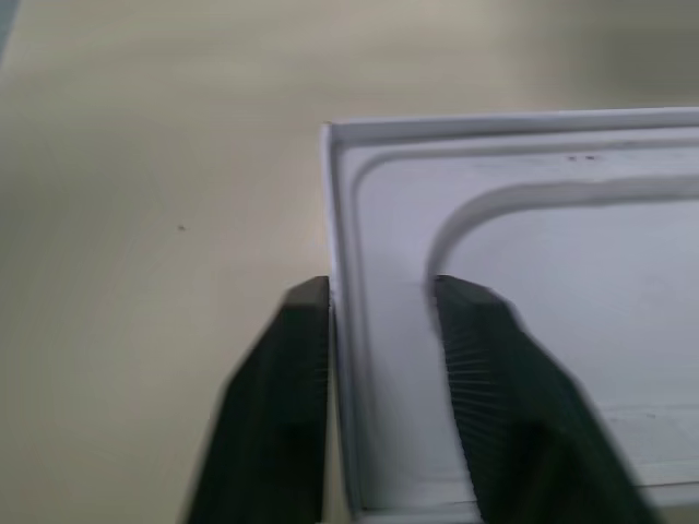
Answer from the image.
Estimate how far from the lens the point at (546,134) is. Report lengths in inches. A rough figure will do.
5 in
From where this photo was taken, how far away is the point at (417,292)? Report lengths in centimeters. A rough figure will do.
10 cm
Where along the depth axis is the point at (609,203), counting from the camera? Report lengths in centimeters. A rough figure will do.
12 cm
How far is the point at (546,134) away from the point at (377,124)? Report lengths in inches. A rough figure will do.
2 in
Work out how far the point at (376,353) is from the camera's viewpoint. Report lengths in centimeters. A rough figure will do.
9 cm
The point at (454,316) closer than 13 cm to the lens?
yes
